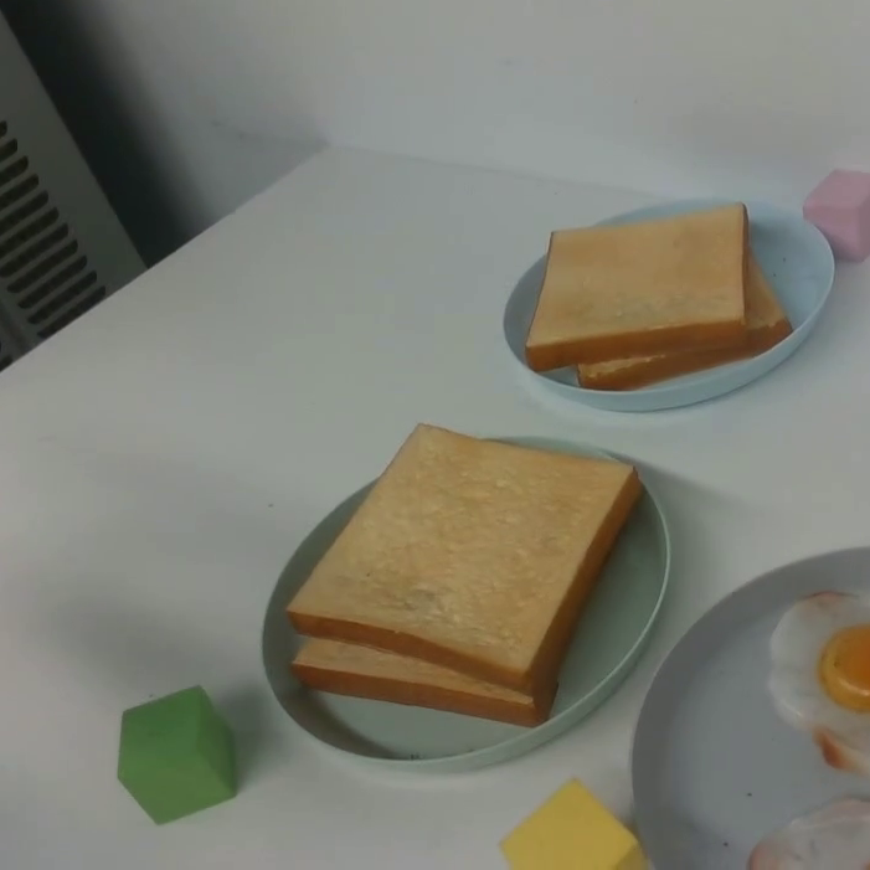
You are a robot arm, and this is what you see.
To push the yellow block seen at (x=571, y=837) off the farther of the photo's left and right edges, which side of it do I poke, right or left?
right
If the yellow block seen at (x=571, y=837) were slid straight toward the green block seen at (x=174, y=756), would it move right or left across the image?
left
